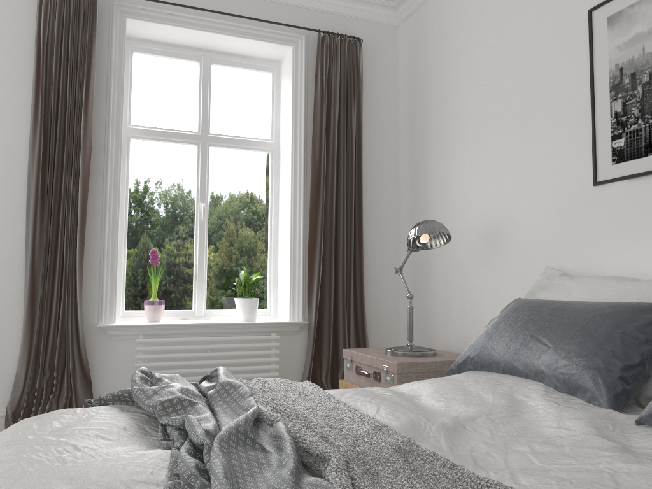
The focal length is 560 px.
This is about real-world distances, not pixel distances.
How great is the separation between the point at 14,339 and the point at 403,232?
8.47 ft

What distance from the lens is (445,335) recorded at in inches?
140

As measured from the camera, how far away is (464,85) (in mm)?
3469

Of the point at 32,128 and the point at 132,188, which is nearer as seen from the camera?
the point at 32,128

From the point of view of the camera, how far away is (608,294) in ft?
6.82

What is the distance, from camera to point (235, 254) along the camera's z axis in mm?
4081

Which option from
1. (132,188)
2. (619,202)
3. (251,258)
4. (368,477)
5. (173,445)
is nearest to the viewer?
(368,477)

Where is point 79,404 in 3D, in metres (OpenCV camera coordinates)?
(-1.39, 0.90, 3.18)

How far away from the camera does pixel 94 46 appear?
3396mm

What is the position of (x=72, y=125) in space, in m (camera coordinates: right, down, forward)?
(-1.50, -0.71, 3.34)

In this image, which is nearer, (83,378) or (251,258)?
(83,378)

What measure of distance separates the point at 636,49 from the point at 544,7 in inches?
26.3

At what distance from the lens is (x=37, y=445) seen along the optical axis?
1383 millimetres

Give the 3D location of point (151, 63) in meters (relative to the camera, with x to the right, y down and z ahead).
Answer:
(-1.22, -1.27, 3.95)

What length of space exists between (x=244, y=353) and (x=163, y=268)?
2.52 ft

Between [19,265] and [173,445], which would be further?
[19,265]

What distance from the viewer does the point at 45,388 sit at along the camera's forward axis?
3.17 metres

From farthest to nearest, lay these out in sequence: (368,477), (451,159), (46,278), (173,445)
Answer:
(451,159) > (46,278) > (173,445) > (368,477)

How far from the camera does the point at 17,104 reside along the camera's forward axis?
3301mm

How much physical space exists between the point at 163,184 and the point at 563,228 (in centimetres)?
260

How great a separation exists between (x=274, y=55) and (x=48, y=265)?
2146mm

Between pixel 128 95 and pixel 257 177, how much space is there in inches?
41.0

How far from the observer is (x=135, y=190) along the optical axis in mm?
3856
